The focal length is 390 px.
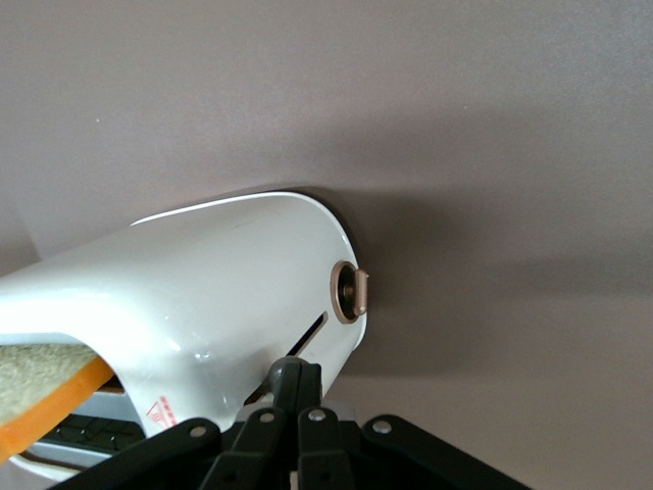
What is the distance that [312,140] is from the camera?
0.268m

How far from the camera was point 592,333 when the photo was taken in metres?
0.240

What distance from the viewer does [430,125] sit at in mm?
236

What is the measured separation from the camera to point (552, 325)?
0.812ft

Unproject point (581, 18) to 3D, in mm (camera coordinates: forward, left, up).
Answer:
(192, -124, 112)

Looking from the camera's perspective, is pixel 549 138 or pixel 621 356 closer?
pixel 549 138

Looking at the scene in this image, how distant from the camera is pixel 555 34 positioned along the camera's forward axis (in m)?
0.198

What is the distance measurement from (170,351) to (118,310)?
2.8cm

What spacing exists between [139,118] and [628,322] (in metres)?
0.374

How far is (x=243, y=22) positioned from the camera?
259 millimetres

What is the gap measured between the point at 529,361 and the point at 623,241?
9.7cm

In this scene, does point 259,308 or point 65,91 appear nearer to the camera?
point 259,308

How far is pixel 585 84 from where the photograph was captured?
20.0 centimetres

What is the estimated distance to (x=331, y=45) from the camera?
0.794ft

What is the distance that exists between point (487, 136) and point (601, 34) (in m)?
0.068

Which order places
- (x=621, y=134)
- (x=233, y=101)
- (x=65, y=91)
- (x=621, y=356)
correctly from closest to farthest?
1. (x=621, y=134)
2. (x=621, y=356)
3. (x=233, y=101)
4. (x=65, y=91)

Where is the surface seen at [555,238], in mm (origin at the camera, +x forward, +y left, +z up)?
(230, -132, 5)

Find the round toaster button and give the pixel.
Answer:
(352, 291)
